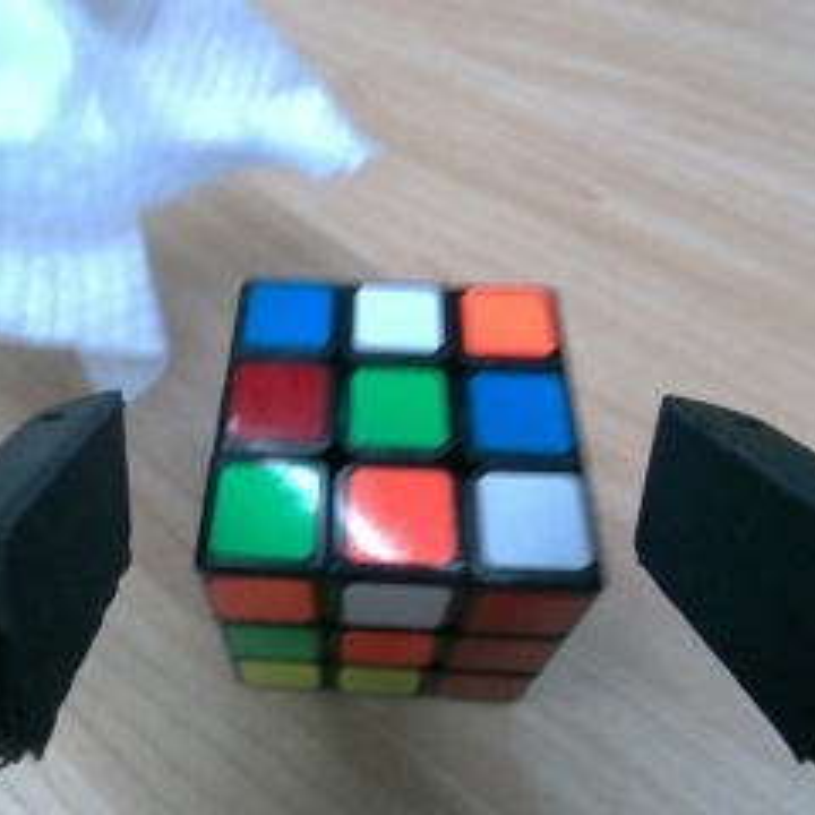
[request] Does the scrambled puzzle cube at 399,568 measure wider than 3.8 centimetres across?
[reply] yes
